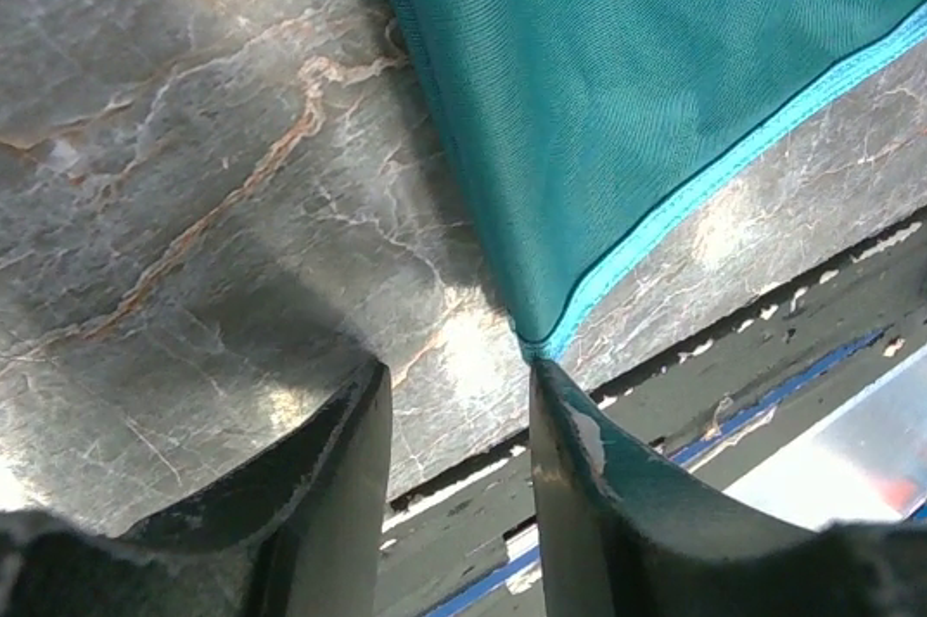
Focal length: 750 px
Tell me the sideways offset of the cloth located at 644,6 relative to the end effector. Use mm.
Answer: 33 mm right, roughly.
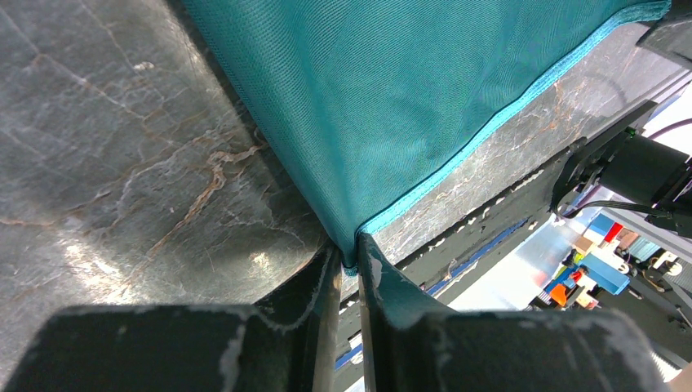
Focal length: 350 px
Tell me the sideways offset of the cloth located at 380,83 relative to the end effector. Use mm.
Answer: 11 mm right, roughly.
